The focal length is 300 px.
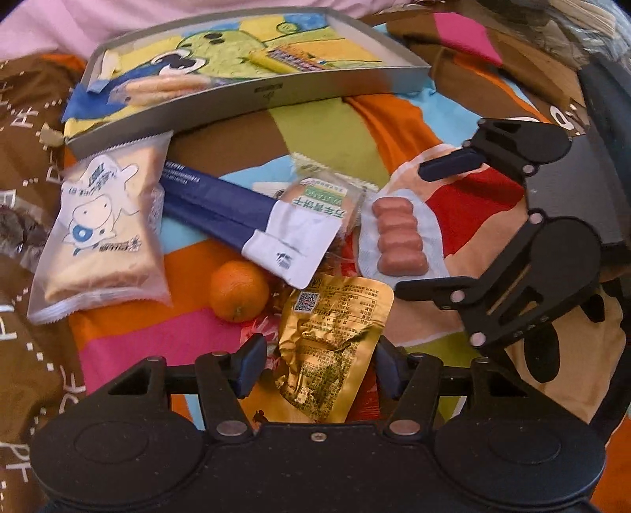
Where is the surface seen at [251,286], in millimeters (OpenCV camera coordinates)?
(-36, 8, 154)

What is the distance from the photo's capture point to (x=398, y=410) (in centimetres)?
6.5

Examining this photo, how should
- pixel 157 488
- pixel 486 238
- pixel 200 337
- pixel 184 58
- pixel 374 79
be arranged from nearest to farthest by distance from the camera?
1. pixel 157 488
2. pixel 200 337
3. pixel 486 238
4. pixel 374 79
5. pixel 184 58

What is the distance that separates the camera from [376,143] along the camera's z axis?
0.765ft

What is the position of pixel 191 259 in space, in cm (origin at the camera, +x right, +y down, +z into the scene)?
(-7.8, -0.8, 16.9)

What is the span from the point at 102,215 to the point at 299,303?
128mm

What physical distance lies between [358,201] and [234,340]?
118 mm

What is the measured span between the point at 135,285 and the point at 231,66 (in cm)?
25.5

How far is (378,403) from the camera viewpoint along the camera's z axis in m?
0.14

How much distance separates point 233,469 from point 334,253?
14.0 cm

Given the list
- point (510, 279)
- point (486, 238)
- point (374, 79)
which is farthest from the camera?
point (374, 79)

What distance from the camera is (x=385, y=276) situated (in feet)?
0.64

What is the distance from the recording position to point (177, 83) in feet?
0.55

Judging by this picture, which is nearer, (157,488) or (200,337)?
(157,488)

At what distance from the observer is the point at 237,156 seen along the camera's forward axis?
20.1cm

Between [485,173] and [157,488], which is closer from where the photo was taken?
[157,488]

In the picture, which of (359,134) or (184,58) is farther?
(184,58)

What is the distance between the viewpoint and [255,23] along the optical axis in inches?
11.88

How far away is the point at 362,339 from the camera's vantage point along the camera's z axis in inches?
5.17

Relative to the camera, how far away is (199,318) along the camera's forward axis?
160mm

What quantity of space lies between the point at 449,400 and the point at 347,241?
4.63 inches

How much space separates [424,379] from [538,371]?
140 millimetres

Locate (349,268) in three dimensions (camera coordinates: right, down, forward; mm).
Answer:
(19, -2, 188)
